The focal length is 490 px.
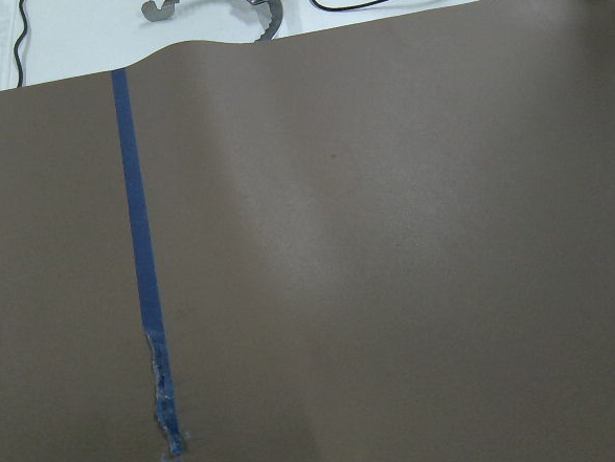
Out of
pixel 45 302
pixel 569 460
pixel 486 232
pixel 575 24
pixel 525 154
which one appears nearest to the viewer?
pixel 569 460

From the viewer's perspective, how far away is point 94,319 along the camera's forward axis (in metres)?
0.245

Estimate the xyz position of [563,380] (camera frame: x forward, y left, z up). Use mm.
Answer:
(232, -121, -71)

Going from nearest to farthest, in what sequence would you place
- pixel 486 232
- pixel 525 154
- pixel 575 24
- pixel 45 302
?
pixel 45 302 → pixel 486 232 → pixel 525 154 → pixel 575 24

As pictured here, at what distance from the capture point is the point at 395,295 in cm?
25.4

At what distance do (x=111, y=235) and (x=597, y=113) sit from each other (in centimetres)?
31.4

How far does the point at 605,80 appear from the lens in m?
0.337

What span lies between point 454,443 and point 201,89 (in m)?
0.260

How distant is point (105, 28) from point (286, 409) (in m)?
0.478

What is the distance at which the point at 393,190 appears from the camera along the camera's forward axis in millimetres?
288

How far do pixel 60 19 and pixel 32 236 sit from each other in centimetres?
37.6

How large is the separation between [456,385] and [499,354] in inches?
1.08

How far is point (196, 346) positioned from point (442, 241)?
143 millimetres

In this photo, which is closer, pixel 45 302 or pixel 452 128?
pixel 45 302

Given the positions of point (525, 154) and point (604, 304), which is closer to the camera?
point (604, 304)

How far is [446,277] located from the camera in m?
0.260

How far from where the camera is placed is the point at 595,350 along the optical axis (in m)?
0.240

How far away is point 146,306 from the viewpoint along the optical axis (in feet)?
0.818

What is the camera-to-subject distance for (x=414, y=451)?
8.48 inches

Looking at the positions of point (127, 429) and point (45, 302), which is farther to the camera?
point (45, 302)

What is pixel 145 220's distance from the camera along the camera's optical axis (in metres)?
0.276

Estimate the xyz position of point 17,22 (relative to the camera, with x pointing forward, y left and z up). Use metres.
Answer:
(0.531, 0.321, 0.230)

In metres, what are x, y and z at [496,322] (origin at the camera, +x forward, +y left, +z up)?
(0.247, -0.095, -0.046)
